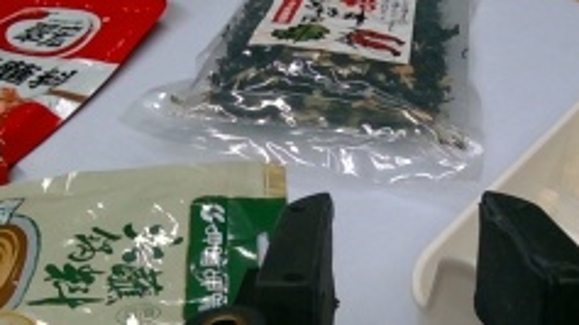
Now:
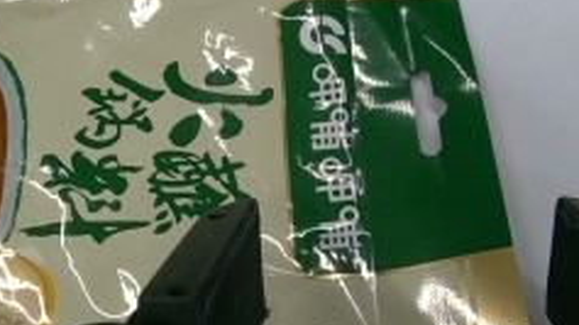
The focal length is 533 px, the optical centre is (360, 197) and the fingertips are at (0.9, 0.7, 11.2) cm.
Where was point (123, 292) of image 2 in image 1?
out of view
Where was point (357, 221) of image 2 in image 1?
[221, 299]
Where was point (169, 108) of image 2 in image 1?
[124, 244]
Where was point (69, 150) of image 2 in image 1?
[63, 262]
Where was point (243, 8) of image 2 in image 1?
[171, 200]
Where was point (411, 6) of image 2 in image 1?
[262, 202]
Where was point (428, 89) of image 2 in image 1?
[266, 239]
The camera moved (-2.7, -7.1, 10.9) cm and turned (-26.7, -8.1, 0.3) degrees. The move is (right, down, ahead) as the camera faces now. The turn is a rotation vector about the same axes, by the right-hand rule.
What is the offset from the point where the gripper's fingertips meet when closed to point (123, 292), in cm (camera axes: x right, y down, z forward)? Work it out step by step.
In image 1: out of view, so can't triangulate
Depth ≈ 12.0 cm
Right of the camera = (x - centre x) × depth / focal length = (123 - 360) × 12.0 / 533 = -5.3 cm
Down from the camera = (y - centre y) × depth / focal length = (292 - 197) × 12.0 / 533 = 2.1 cm
From the fingertips = (right, down, depth) - fingertips = (-5.3, 2.1, 12.0) - (0.9, 0.7, 11.2) = (-6.2, 1.4, 0.8) cm
Would the fingertips close on that exact spot? no
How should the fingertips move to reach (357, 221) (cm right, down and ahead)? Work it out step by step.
In image 1: (221, 299)
Lens distortion: small
Without the rotation = (221, 299) rotated by (26.7, 8.1, -0.3) degrees = (298, 46)
Shift in y = 46 - 221 = -175 px
Pixels from centre = 46 - 197 = -151 px
Depth = (focal length × move down - pixels from centre × move ahead) / shift = (533 × (-7.1) - (-151) × 10.9) / (-175) = (-3784.3 - (-1645.9)) / (-175) = -2138.4 / (-175) = 12.2 cm
Right of the camera = (x - centre x) × depth / focal length = (357 - 360) × 12.2 / 533 = -0.1 cm
Down from the camera = (y - centre y) × depth / focal length = (221 - 197) × 12.2 / 533 = 0.5 cm
From the fingertips = (right, down, depth) - fingertips = (-0.1, 0.5, 12.2) - (0.9, 0.7, 11.2) = (-1.0, -0.2, 1.0) cm
Would the fingertips close on that exact spot? maybe
